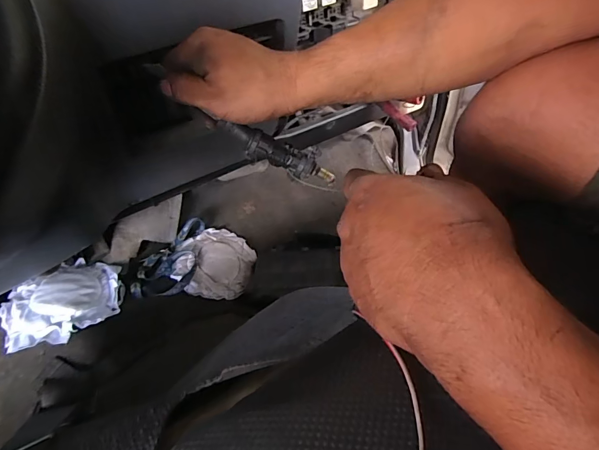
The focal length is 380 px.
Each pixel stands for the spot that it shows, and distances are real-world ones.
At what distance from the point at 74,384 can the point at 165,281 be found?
233mm

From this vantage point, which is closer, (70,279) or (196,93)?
(196,93)

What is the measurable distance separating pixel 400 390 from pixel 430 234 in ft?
0.282

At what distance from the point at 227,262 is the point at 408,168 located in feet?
1.683

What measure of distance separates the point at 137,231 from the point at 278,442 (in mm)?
588

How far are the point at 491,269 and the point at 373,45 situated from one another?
21.7 centimetres

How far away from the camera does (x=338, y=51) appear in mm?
310

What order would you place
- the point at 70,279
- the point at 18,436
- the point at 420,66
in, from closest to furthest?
1. the point at 420,66
2. the point at 18,436
3. the point at 70,279

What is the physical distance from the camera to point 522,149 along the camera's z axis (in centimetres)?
30.1

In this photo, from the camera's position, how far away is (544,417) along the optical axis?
0.461 ft

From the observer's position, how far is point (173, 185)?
1.847 ft

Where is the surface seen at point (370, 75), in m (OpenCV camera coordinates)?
(0.058, -0.123, 0.314)

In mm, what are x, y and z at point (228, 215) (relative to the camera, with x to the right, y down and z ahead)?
(-148, -20, 803)

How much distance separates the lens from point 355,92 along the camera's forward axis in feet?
1.091

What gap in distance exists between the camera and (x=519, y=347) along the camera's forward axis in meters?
0.147

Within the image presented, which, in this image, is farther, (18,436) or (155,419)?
(18,436)

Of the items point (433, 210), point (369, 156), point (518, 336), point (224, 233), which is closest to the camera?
point (518, 336)

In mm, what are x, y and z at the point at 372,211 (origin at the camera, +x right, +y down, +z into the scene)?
(41, -8, 214)

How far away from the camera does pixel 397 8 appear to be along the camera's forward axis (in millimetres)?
300

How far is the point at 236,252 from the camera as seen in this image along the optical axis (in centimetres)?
75.2

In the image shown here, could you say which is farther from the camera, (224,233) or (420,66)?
(224,233)

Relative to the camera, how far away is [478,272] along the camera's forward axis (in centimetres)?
16.2

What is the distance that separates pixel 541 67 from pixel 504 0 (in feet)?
0.181
